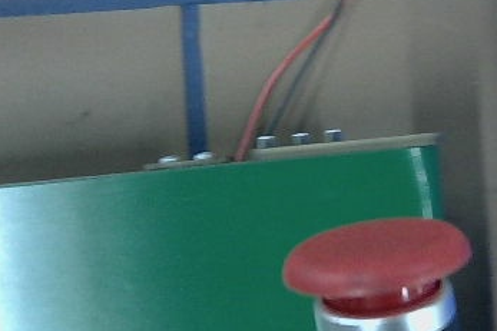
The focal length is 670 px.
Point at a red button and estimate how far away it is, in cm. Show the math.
Position in the image: (371, 267)
Opposite edges: (286, 282), (469, 252)
Size in pixels = √((469 - 286)² + (282 - 252)²) = 185 px
True size ≈ 4.2 cm
Distance from the camera = focal length · true size / size in pixels = 670 · 4.2 / 185 = 15.2 cm
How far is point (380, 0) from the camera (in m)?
0.348
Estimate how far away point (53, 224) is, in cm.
27.3
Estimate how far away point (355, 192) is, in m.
0.282
